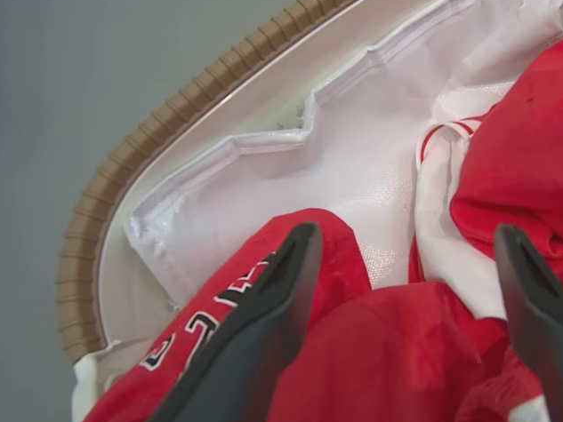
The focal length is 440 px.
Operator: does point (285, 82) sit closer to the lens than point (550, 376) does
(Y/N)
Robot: N
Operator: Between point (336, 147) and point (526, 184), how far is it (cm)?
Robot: 10.3
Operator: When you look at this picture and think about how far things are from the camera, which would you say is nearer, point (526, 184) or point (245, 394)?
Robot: point (245, 394)
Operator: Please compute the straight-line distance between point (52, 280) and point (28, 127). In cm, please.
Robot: 11.9
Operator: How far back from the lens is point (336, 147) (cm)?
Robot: 23.3
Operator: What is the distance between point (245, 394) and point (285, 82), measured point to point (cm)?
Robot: 15.2
